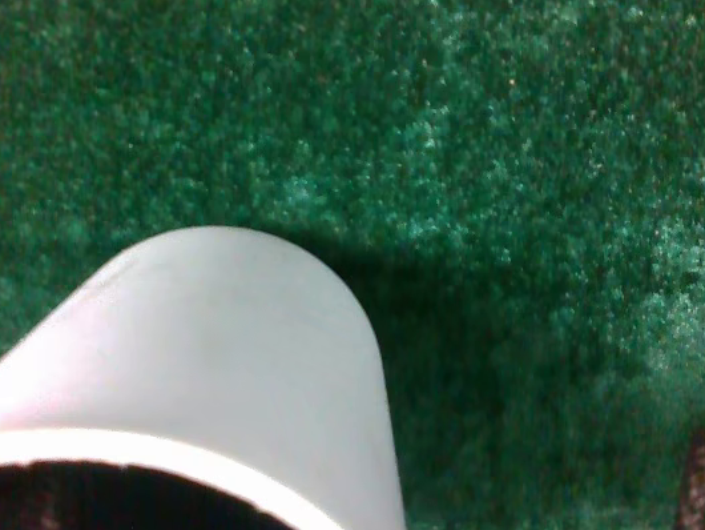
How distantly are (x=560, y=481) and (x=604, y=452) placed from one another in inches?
0.51

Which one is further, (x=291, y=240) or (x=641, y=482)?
(x=641, y=482)

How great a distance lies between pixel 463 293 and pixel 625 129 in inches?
1.98

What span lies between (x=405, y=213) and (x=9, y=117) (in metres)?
0.09

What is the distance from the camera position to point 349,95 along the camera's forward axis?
174 mm

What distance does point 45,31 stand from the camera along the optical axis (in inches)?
6.57

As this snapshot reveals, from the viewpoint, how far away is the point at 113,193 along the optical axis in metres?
0.18

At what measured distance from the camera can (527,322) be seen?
190mm

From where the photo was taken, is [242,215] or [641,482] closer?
[242,215]

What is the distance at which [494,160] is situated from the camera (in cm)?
18.0

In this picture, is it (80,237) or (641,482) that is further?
(641,482)

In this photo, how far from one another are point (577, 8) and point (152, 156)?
95 millimetres

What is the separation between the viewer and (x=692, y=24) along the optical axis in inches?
6.88

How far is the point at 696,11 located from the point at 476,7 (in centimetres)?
4.7

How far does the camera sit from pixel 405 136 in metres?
0.18

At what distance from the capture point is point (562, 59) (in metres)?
0.17

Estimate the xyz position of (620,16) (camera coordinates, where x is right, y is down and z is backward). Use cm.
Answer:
(5.6, -5.2, -17.4)

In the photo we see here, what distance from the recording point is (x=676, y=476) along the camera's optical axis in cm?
20.3

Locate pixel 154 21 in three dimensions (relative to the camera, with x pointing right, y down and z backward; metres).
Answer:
(-0.040, -0.049, -0.168)

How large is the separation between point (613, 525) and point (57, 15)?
17.6cm

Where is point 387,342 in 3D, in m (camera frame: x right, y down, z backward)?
(0.008, 0.018, -0.188)
